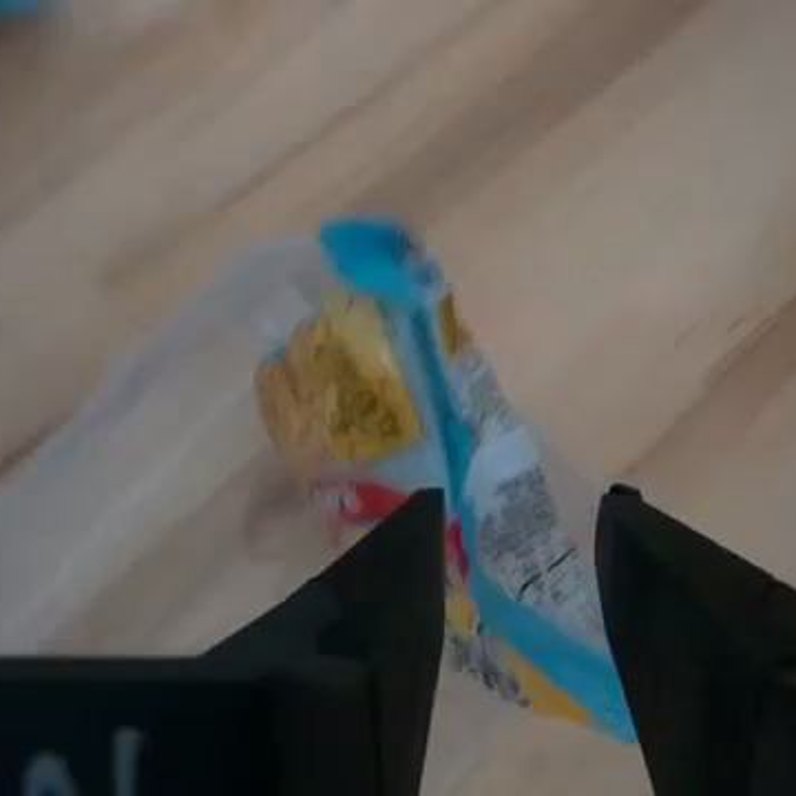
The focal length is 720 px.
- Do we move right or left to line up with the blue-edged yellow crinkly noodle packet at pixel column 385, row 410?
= left
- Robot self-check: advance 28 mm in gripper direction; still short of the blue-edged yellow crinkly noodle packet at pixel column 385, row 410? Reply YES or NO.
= YES
